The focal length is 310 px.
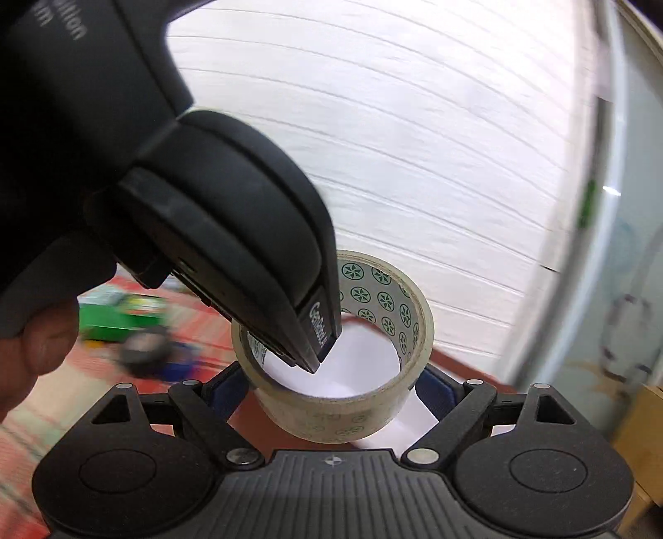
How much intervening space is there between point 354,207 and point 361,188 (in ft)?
0.12

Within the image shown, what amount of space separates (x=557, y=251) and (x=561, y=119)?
297mm

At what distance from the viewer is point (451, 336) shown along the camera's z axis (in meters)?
0.58

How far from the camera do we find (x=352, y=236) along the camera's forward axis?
50.9 cm

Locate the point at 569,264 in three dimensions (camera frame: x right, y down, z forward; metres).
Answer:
(0.520, -0.063, 0.543)

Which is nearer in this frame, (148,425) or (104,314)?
(148,425)

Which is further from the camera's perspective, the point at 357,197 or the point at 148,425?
the point at 357,197

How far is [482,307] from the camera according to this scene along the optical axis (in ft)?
1.85

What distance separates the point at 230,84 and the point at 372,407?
539 millimetres

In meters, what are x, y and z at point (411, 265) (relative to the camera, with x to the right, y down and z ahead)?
(0.131, -0.048, 0.530)

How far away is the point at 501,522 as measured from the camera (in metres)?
0.03

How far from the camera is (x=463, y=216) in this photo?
0.51m

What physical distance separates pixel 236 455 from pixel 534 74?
29.65 inches

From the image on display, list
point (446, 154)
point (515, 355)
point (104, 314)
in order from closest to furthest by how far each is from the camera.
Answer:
point (104, 314)
point (446, 154)
point (515, 355)

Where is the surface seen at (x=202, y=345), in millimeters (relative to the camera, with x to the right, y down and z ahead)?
(-168, 67, 359)

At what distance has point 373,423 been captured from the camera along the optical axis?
108 mm

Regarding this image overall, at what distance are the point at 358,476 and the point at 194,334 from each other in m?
0.38

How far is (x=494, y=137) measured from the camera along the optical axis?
467mm

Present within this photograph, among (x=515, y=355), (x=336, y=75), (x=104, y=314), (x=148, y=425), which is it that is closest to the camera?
(x=148, y=425)

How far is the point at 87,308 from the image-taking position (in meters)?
0.29

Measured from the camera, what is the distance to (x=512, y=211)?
1.673ft

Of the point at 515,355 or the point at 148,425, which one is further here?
the point at 515,355

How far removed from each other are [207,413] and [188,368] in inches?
10.19
